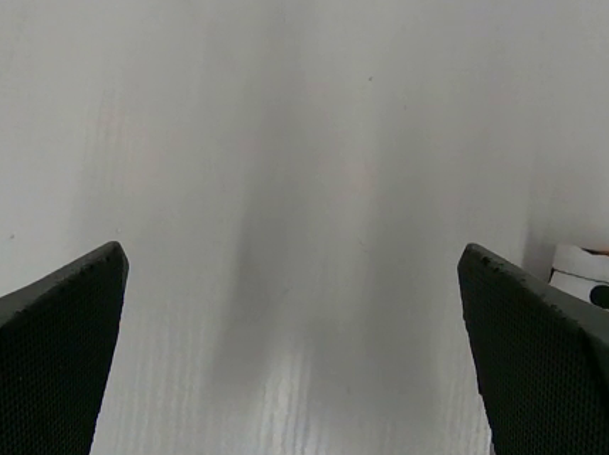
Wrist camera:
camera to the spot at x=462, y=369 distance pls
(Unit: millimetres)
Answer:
Around 227 mm.
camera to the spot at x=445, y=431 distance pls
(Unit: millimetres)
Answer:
Around 224 mm.
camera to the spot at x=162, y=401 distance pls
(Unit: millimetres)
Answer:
Around 234 mm.
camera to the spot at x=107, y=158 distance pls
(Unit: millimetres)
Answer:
Around 255 mm.
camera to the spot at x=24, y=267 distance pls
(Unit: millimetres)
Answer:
Around 247 mm.
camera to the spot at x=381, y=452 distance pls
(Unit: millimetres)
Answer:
Around 225 mm.
